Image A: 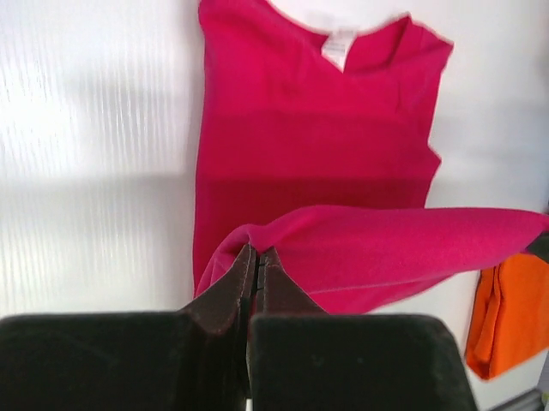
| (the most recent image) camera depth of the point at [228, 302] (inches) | 3 |
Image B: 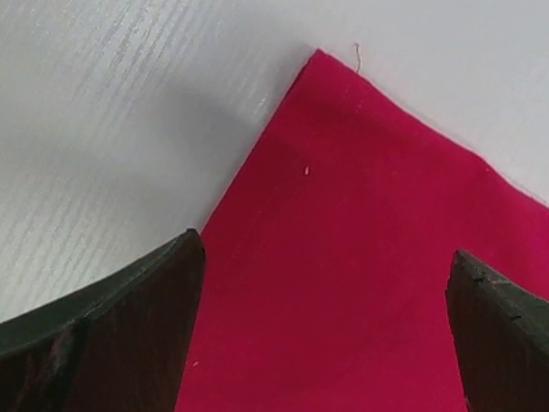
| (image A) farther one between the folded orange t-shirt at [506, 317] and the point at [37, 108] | folded orange t-shirt at [506, 317] |
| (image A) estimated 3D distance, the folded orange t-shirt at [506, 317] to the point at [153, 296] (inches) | 18 |
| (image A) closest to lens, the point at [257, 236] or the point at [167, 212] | point at [257, 236] |
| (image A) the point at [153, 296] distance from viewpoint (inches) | 10 |
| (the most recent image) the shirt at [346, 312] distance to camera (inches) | 8 |
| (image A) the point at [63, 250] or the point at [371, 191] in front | point at [63, 250] |
